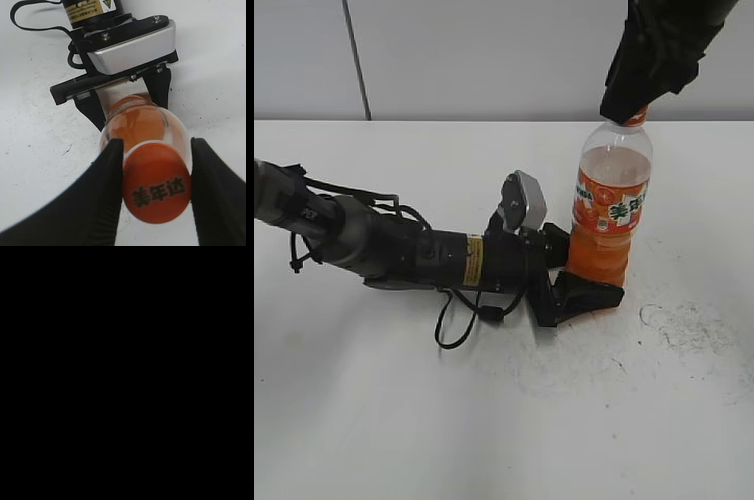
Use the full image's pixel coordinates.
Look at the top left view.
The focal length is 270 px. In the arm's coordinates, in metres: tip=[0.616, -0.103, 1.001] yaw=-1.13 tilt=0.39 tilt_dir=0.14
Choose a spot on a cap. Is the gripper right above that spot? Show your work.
Cap: at (157, 183)
Spot straight below the gripper: (158, 161)
Gap right in the image ≈ -0.002 m
Gap up in the image ≈ -0.006 m
Image right, in the arm's axes = (cos(yaw), sin(yaw)) = (cos(-1.13), sin(-1.13)) = (0.427, -0.904)
Image up, in the arm's axes = (-sin(yaw), cos(yaw)) = (0.904, 0.427)
Move = gap right × image right + gap up × image up = -0.002 × (0.427, -0.904) + (-0.006) × (0.904, 0.427) = (-0.006, -0.001) m
Goal = tip + move = (0.616, -0.103) + (-0.006, -0.001) = (0.610, -0.104) m
Length of the move = √((-0.006)² + (-0.001)²) = 0.006 m
Lined up (within 0.02 m)? 0.006 < 0.02, so yes
